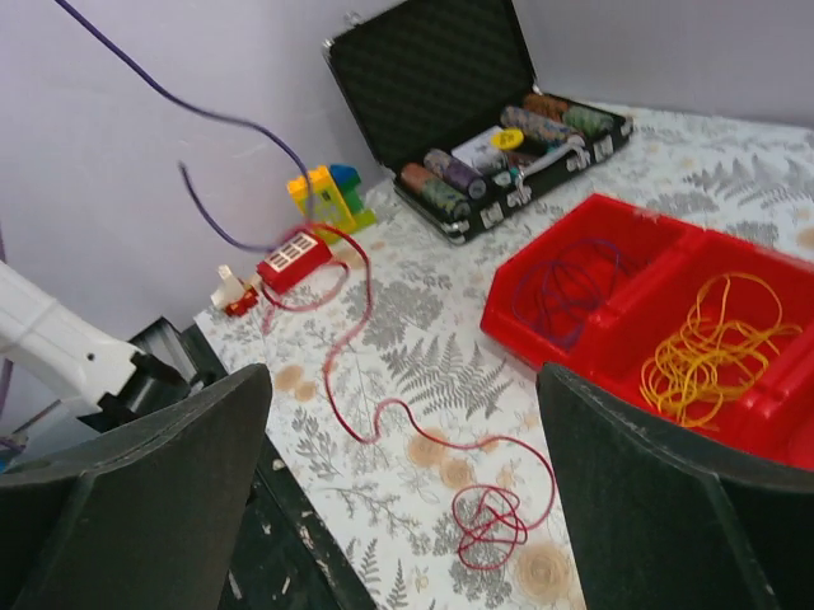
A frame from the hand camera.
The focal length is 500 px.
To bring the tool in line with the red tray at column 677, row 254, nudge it right.
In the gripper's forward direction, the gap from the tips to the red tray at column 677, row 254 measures 22.4 cm.
